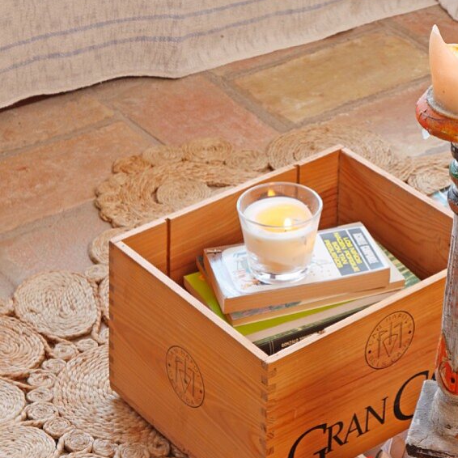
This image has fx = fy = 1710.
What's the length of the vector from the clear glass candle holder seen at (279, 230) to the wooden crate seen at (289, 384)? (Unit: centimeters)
about 16.1 centimeters
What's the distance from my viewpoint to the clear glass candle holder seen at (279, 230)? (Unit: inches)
about 61.0 inches
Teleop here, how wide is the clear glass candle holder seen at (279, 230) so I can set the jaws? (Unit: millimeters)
about 69 millimeters
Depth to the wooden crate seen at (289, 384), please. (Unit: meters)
about 1.456 meters
